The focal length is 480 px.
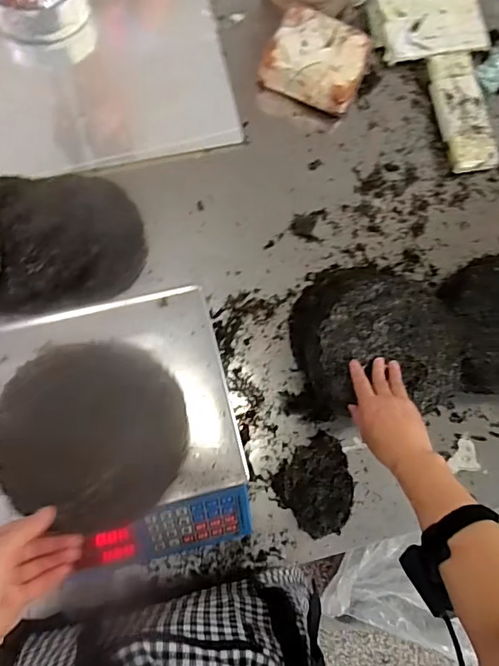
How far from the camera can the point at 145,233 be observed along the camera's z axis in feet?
2.463

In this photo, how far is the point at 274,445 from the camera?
713 millimetres

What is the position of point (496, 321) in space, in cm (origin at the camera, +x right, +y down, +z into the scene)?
(34.7, -1.2, 71.3)

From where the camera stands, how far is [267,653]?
412 mm

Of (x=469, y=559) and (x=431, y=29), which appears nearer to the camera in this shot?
(x=469, y=559)

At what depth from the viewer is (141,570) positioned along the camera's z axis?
641mm

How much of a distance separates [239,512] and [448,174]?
0.666 meters

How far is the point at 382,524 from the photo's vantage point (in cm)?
71.1

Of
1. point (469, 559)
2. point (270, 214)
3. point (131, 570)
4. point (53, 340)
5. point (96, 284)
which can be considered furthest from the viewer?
point (270, 214)

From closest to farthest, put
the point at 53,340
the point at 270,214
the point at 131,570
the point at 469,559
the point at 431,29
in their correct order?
the point at 469,559 → the point at 53,340 → the point at 131,570 → the point at 270,214 → the point at 431,29

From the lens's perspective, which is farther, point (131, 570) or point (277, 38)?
point (277, 38)

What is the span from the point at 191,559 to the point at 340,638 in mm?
921

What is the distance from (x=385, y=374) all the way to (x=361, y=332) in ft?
0.211

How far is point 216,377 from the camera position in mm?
533

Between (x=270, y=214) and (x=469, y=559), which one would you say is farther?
(x=270, y=214)

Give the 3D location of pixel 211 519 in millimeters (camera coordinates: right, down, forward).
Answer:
(-46, 223, 553)

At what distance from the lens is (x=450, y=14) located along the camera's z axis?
913mm

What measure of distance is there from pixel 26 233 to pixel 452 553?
26.35 inches

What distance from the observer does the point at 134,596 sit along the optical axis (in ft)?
2.070

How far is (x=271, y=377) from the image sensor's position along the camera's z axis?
2.418ft

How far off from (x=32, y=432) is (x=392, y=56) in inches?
32.60

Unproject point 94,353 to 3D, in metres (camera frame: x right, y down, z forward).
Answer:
(-0.157, 0.023, 0.481)

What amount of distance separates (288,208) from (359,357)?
290mm
